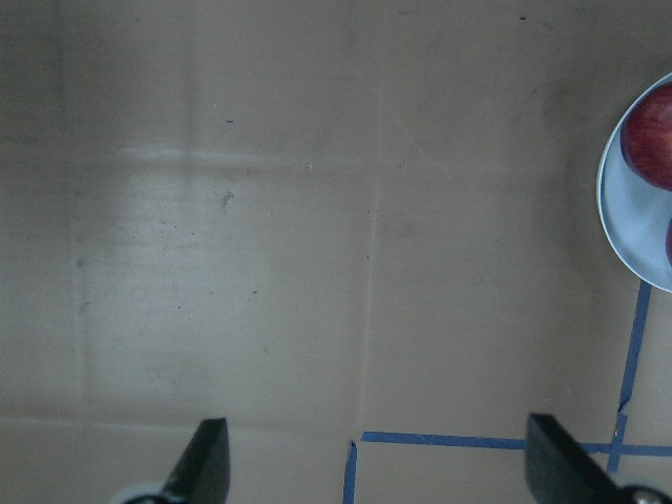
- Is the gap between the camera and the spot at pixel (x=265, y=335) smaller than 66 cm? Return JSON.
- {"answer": true}
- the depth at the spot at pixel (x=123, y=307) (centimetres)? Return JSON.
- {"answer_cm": 41.8}
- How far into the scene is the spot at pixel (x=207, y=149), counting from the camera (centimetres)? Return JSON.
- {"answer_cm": 39.1}
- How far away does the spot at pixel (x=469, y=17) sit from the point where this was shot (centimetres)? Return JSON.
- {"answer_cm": 37.0}
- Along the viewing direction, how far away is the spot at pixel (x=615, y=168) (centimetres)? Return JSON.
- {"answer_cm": 38.1}
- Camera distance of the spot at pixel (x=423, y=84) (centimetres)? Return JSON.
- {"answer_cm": 38.0}
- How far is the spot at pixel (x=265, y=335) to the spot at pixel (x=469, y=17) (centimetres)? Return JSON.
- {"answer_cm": 30.4}
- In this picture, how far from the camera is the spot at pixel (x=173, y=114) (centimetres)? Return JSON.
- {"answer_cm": 38.7}
